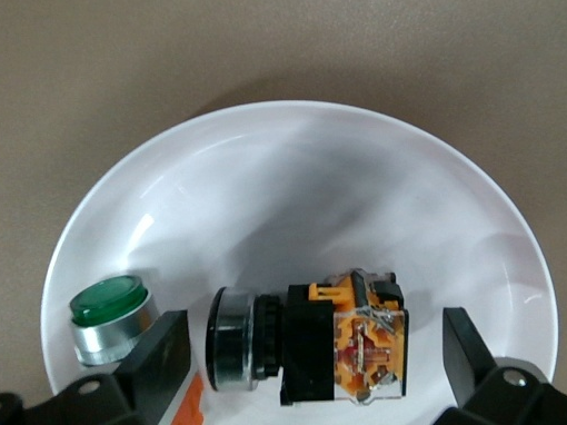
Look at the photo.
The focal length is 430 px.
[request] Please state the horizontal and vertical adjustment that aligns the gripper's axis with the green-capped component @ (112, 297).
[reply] Move the gripper 7.0 cm to the left and 1.3 cm up.
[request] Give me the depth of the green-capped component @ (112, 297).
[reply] The camera is 15.0 cm from the green-capped component @ (112, 297).
